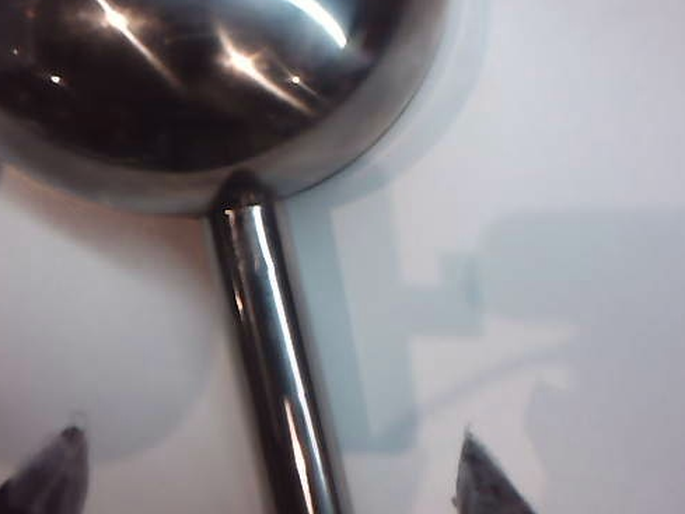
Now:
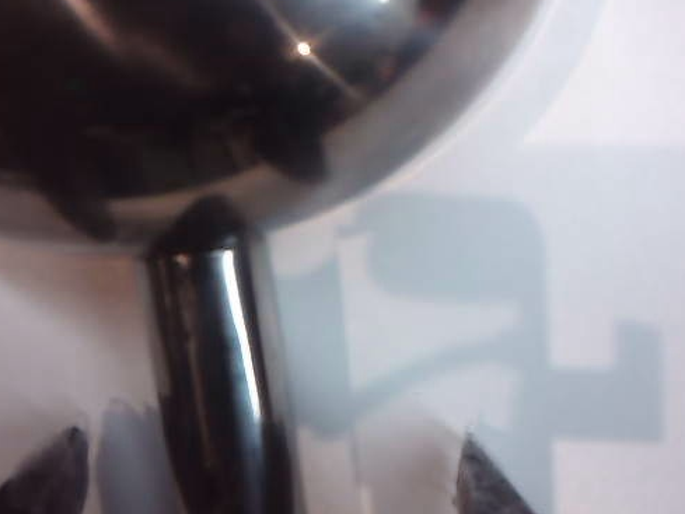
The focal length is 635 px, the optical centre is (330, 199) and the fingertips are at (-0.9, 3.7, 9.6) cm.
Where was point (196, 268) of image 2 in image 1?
[240, 219]
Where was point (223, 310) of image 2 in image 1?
[262, 249]
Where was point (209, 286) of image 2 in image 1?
[252, 233]
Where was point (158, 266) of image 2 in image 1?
[216, 219]
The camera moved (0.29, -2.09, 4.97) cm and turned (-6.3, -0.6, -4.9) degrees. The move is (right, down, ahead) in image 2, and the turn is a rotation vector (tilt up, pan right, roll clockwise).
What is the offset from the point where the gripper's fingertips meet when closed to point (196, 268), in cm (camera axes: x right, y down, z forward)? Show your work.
Same point in image 1: (240, 219)
Lens distortion: small
Corrected for the turn = (240, 219) rotated by (6.3, 0.6, 4.9) degrees = (248, 142)
Disparity in y = 142 − 268 = -126 px
Pixels from centre = 142 − 199 = -57 px
Depth = (focal length × move down − pixels from centre × move ahead) / disparity = (635 × (-2.09) − (-57) × 4.97) / (-126) = (-1327.15 − (-283.29)) / (-126) = -1043.86 / (-126) = 8.3 cm
Right of the camera = (x − centre x) × depth / focal length = (196 − 330) × 8.3 / 635 = -1.8 cm
Down from the camera = (y − centre y) × depth / focal length = (268 − 199) × 8.3 / 635 = 0.9 cm
From the fingertips = (right, down, depth) − fingertips = (-1.8, 0.9, 8.3) − (-0.9, 3.7, 9.6) = (-0.9, -2.8, -1.3) cm
Is that point where the fingertips would close? no
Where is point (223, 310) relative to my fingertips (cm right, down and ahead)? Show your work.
Same point in image 1: (262, 249)
Lens distortion: small
Corrected for the turn = (262, 249) rotated by (6.3, 0.6, 4.9) degrees = (268, 173)
Disparity in y = 173 − 310 = -137 px
Pixels from centre = 173 − 199 = -26 px
Depth = (focal length × move down − pixels from centre × move ahead) / disparity = (635 × (-2.09) − (-26) × 4.97) / (-137) = (-1327.15 − (-129.22)) / (-137) = -1197.93 / (-137) = 8.7 cm
Right of the camera = (x − centre x) × depth / focal length = (223 − 330) × 8.7 / 635 = -1.5 cm
Down from the camera = (y − centre y) × depth / focal length = (310 − 199) × 8.7 / 635 = 1.5 cm
From the fingertips = (right, down, depth) − fingertips = (-1.5, 1.5, 8.7) − (-0.9, 3.7, 9.6) = (-0.6, -2.2, -0.9) cm
Is that point where the fingertips would close? no
